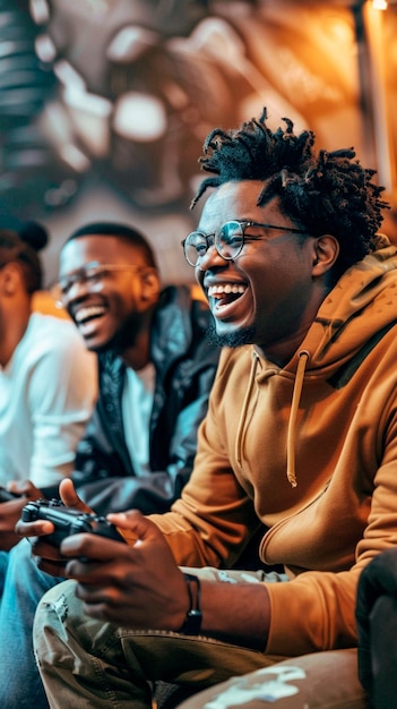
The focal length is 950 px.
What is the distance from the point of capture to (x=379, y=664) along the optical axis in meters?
1.14

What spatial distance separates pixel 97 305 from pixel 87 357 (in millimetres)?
305

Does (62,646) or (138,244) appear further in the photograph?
(138,244)

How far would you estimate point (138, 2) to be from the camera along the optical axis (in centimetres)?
376

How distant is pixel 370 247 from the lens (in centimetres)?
165

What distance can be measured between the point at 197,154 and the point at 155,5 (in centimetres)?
64

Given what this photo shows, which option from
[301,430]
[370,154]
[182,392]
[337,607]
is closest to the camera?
[337,607]

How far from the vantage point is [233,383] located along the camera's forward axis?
5.85ft

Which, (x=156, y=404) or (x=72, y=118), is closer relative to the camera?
(x=156, y=404)

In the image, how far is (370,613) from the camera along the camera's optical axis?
1.17 m

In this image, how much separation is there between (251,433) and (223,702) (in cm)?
55

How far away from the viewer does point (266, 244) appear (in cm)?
159

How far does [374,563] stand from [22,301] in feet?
7.36

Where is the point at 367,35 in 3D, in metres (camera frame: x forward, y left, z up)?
(3.59, -0.64, 1.21)

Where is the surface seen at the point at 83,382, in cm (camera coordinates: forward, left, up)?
(286, 35, -8)

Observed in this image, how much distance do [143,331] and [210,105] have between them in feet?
4.51

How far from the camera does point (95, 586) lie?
1.19 m

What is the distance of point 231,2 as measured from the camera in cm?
369

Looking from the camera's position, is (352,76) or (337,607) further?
(352,76)

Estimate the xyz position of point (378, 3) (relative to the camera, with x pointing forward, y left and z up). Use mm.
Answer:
(3498, -665, 1294)

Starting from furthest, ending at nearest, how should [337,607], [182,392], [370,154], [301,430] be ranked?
[370,154]
[182,392]
[301,430]
[337,607]

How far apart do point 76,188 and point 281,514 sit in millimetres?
2445

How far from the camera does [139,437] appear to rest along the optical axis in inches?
100
